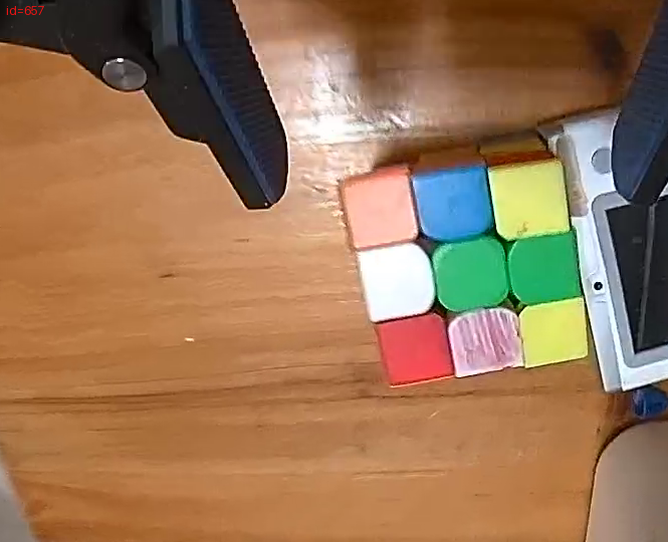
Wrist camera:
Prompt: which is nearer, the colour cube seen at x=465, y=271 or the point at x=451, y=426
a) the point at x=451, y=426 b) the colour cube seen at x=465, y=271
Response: b) the colour cube seen at x=465, y=271

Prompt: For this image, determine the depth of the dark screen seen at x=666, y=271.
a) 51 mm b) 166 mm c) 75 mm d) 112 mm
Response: b) 166 mm

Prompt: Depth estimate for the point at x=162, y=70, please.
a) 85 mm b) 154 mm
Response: a) 85 mm

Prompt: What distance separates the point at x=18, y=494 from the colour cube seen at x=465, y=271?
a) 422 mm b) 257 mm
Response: b) 257 mm

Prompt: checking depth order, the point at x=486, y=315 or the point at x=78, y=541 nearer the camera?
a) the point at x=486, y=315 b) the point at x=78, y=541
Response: a) the point at x=486, y=315

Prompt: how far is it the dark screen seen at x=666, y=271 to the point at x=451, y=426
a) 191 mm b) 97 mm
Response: b) 97 mm

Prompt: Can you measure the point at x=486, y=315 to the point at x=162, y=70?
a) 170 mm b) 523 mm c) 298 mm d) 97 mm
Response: d) 97 mm

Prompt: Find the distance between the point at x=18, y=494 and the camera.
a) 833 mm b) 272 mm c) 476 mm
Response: b) 272 mm

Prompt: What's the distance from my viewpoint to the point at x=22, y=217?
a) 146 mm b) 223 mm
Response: b) 223 mm

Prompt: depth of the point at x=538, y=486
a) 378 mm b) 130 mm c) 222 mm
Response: c) 222 mm

